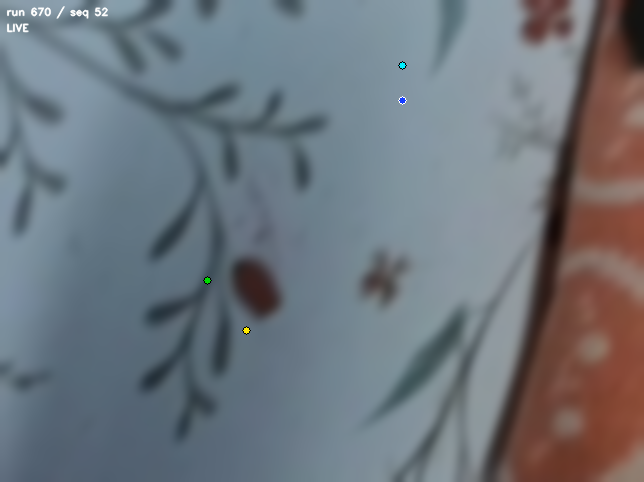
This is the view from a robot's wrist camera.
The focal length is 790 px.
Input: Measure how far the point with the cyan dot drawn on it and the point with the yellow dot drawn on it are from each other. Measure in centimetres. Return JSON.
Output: {"result_cm": 5.6}
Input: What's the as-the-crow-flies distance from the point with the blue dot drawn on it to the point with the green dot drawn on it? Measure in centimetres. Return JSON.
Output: {"result_cm": 4.9}
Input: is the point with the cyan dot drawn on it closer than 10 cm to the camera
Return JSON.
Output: {"result": false}
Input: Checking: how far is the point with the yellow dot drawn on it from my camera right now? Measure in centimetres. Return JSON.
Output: {"result_cm": 13.0}
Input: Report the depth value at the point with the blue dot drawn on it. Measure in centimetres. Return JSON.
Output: {"result_cm": 14.2}
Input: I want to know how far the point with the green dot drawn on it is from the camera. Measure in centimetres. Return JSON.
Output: {"result_cm": 12.6}
